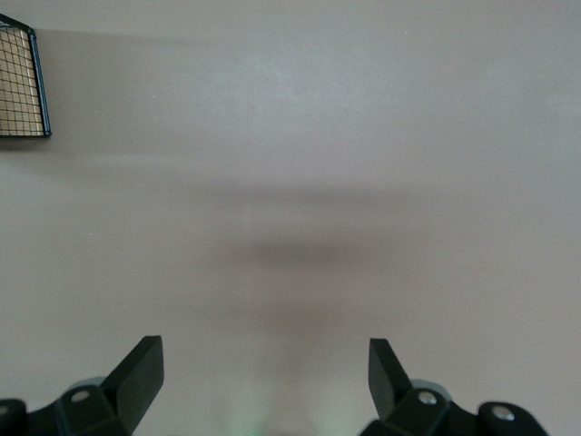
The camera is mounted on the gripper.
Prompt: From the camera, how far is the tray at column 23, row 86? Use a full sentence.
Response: The tray at column 23, row 86 has a depth from the camera of 51.1 centimetres.

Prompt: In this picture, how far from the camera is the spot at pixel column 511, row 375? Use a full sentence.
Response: In this image, the depth of the spot at pixel column 511, row 375 is roughly 65.1 centimetres.

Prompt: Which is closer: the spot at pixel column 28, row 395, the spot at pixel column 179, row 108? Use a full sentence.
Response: Between the spot at pixel column 28, row 395 and the spot at pixel column 179, row 108, the lens is nearest to the spot at pixel column 179, row 108.

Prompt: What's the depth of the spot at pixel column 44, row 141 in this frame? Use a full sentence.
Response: From the lens, the spot at pixel column 44, row 141 is about 55.7 centimetres away.

